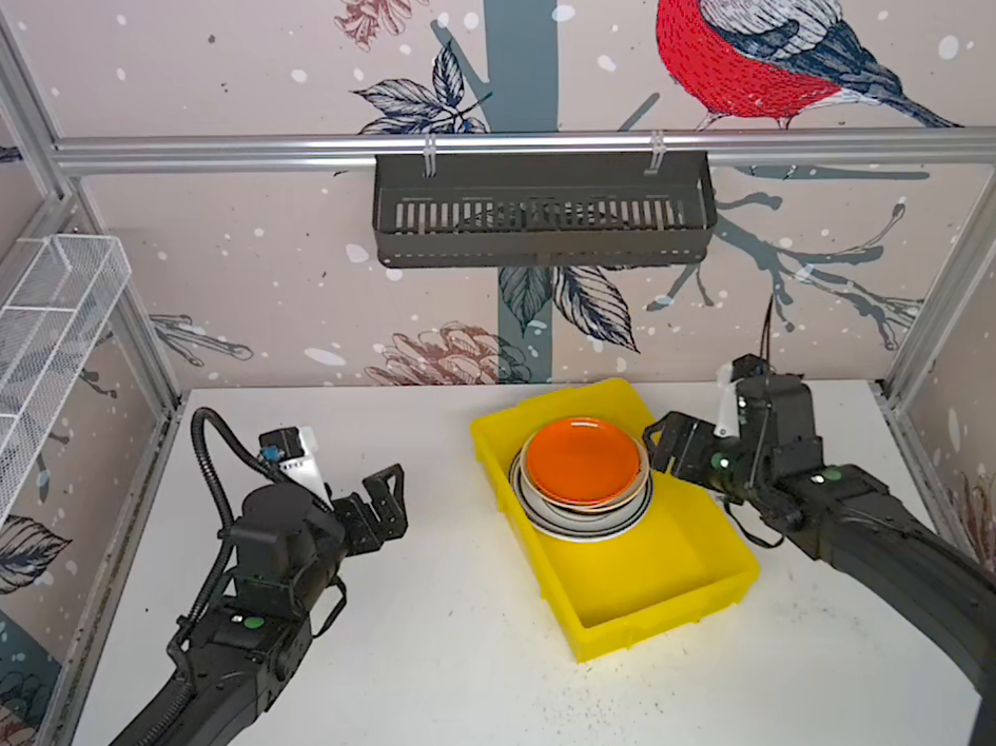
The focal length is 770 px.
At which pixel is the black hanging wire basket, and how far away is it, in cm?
(436, 211), 96.9 cm
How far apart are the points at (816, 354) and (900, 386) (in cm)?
15.1
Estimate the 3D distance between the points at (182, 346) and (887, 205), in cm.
106.9
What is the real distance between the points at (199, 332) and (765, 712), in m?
0.980
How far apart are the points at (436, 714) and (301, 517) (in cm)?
38.7
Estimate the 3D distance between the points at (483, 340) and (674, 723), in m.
0.646
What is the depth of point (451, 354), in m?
1.248
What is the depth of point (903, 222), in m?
1.071
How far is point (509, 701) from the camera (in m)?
0.908
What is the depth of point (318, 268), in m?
1.123
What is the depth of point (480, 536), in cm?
106.6
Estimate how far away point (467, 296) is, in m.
1.164
